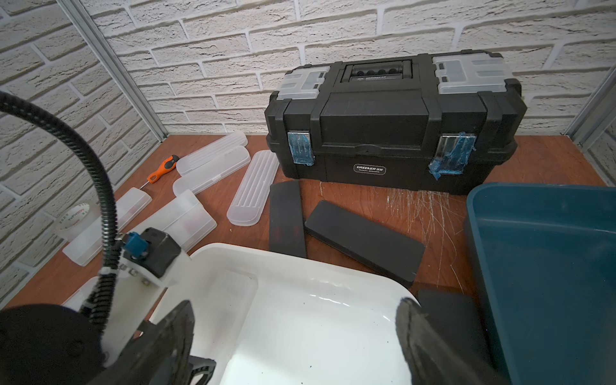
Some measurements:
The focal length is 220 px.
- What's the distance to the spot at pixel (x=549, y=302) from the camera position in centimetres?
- About 28.7 centimeters.
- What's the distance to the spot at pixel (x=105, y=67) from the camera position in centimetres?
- About 68.6 centimeters.
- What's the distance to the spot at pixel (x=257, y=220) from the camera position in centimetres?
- About 46.7 centimeters.
